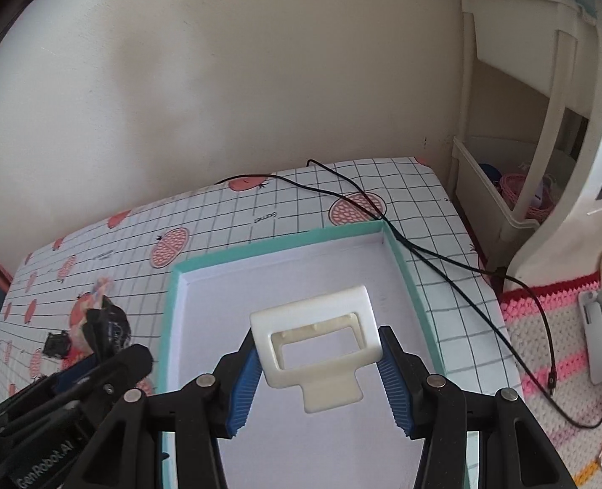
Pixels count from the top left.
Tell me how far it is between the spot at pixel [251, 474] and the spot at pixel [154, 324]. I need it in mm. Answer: ~196 millimeters
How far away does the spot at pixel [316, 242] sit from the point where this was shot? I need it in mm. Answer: ~277 millimeters
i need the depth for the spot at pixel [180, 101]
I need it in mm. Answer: ~347 millimeters
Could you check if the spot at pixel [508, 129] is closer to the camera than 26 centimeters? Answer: no
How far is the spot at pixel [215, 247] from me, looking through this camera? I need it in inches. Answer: ~13 inches
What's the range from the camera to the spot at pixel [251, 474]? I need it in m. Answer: ~0.15 meters
